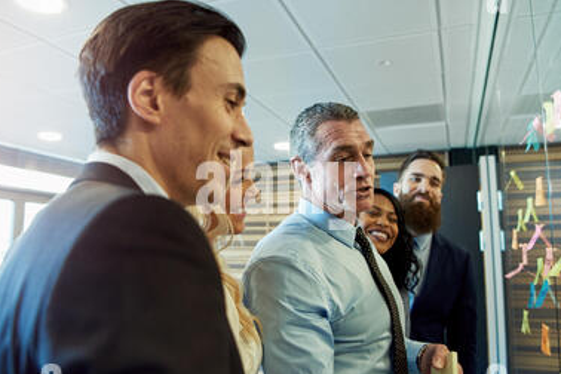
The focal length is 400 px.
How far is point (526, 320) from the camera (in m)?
1.215
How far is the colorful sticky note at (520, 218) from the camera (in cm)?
119.2
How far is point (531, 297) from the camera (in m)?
1.095
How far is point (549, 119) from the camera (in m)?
0.730
